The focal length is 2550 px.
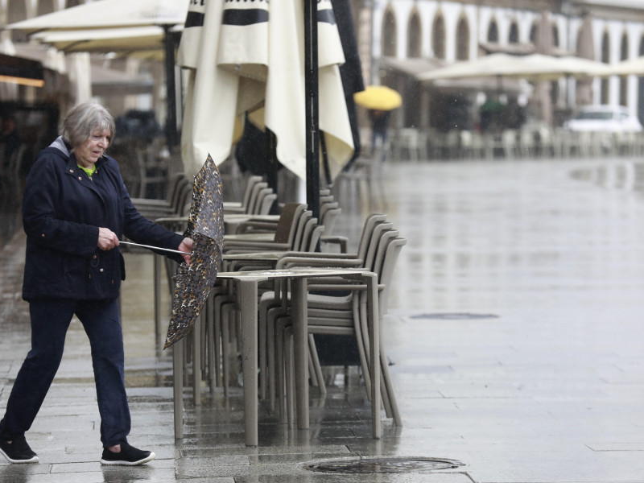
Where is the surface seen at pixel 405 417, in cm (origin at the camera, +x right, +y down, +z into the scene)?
(41, 86, 1249)

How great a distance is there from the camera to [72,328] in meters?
18.2

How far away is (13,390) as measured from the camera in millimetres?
10665

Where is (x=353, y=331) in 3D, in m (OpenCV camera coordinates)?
(0.15, 0.43, 12.13)

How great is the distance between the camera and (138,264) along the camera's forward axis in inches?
1012

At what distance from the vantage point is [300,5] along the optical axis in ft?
49.3

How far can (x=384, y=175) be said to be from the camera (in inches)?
2361

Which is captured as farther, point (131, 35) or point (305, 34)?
point (131, 35)

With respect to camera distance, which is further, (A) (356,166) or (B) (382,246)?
(A) (356,166)

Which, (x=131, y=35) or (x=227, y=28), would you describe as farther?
(x=131, y=35)

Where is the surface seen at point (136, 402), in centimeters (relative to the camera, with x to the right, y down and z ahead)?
(-96, 83, 1314)

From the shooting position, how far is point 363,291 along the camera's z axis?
39.5ft

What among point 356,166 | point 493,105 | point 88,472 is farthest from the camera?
point 493,105

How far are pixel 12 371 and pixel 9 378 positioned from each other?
0.41 meters

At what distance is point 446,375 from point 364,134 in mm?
63810

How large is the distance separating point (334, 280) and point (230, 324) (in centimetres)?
285

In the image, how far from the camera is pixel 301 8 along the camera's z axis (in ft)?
49.4

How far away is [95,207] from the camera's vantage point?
34.3 ft

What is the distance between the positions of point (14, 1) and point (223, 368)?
1194 inches

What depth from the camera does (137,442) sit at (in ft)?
37.8

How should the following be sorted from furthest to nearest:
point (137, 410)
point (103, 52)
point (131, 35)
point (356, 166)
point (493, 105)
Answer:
1. point (493, 105)
2. point (356, 166)
3. point (103, 52)
4. point (131, 35)
5. point (137, 410)

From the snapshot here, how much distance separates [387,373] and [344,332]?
315mm

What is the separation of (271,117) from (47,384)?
438 cm
